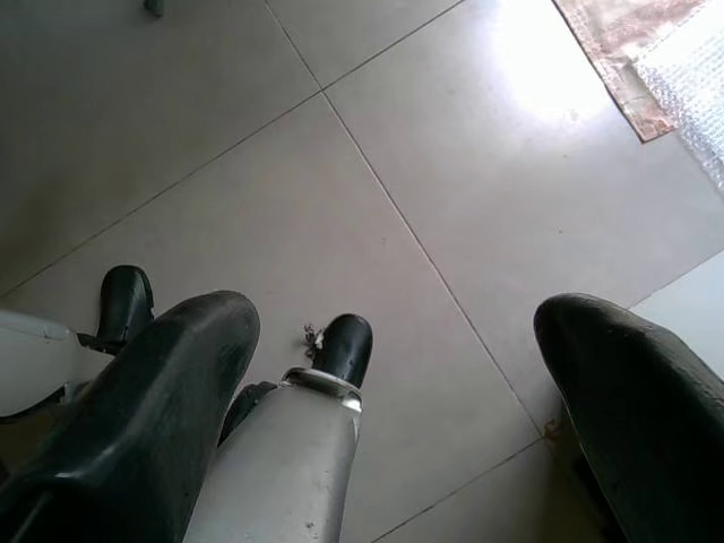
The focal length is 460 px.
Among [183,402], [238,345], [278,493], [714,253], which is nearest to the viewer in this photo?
[183,402]

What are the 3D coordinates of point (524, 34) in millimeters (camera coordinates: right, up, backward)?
(233, 329, -652)

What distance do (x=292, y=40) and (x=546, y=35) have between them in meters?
0.364

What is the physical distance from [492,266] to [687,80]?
0.375m

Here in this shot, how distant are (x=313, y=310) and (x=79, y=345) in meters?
0.288

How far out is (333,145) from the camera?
658 millimetres

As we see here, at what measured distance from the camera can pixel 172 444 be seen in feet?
0.210

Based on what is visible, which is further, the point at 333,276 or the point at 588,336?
the point at 333,276

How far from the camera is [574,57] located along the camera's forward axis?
0.650 metres

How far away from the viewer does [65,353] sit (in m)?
0.418

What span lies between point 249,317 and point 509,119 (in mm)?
637

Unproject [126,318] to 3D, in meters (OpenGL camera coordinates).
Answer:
(-0.322, -0.073, -0.630)

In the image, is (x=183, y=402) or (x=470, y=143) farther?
(x=470, y=143)

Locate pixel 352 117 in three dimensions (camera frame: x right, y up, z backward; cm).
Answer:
(-1.2, 21.2, -65.8)

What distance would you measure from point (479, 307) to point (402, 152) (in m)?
0.245

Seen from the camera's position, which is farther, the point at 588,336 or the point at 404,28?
the point at 404,28

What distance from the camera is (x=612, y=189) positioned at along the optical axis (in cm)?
64.4

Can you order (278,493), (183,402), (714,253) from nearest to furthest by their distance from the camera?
(183,402)
(278,493)
(714,253)

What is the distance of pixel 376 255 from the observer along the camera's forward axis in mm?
653

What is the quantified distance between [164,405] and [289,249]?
1.970ft

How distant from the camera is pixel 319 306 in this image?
65.3cm

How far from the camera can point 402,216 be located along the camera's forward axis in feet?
2.144

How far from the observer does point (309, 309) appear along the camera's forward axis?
0.653 meters
